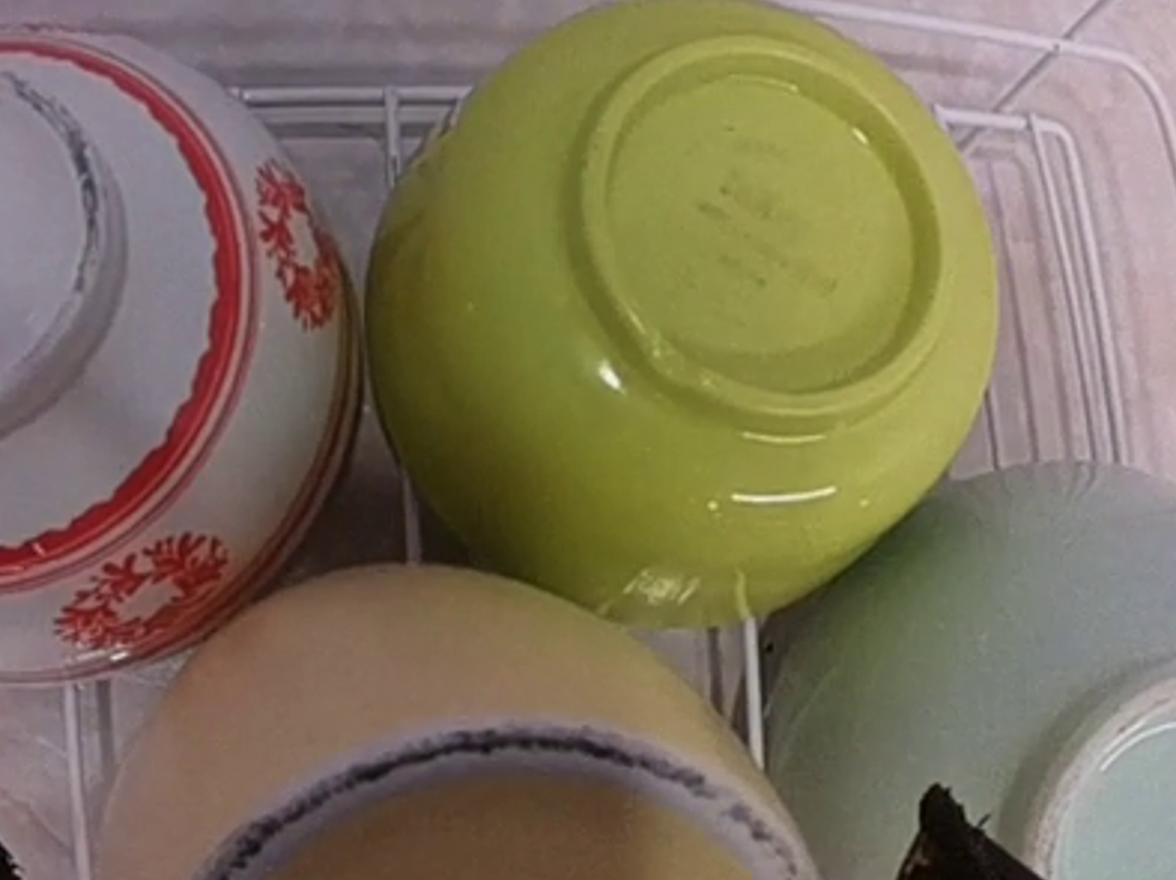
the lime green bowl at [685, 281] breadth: 10 cm
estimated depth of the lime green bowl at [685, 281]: 14 cm
